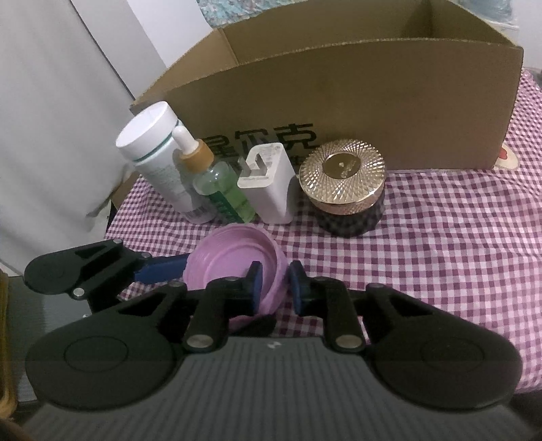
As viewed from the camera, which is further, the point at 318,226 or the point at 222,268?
the point at 318,226

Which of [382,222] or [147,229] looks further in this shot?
[147,229]

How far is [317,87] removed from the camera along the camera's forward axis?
0.143m

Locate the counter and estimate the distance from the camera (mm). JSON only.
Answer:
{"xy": [440, 237], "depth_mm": 143}

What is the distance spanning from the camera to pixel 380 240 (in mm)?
160

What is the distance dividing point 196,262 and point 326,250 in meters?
0.089

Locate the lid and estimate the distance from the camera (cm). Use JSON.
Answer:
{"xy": [230, 268], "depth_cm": 15.9}

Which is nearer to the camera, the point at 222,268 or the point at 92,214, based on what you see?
the point at 222,268

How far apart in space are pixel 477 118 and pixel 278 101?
141mm

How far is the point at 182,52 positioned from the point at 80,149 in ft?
2.134

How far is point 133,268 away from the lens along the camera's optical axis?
0.149 metres

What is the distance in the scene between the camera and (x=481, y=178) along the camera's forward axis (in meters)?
0.151

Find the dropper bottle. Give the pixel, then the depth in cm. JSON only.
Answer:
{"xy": [220, 190], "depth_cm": 18.1}

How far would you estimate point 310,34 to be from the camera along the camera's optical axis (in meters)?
0.290

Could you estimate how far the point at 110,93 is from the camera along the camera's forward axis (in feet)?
3.064

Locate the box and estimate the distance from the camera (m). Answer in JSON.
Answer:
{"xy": [339, 102], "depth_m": 0.149}

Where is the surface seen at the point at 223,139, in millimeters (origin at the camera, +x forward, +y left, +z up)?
(200, 43, 58)

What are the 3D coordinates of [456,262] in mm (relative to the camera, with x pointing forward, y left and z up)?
(130, -116, -33)

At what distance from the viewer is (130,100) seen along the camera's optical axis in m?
1.046

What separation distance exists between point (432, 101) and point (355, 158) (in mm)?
66

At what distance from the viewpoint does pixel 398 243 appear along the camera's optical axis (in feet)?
0.504
